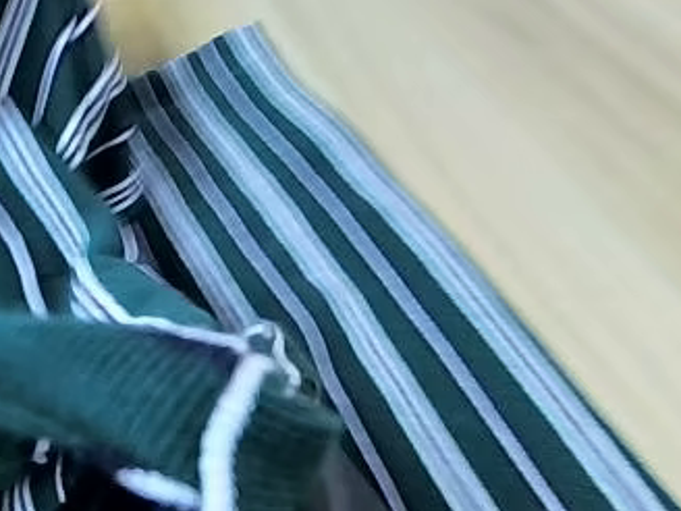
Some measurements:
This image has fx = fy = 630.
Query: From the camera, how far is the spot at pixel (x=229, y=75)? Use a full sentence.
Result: The distance from the camera to the spot at pixel (x=229, y=75) is 0.283 m.
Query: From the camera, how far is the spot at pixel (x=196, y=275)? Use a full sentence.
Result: The distance from the camera to the spot at pixel (x=196, y=275) is 0.218 m.
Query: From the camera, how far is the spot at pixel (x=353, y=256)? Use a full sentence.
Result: The distance from the camera to the spot at pixel (x=353, y=256) is 0.220 m.
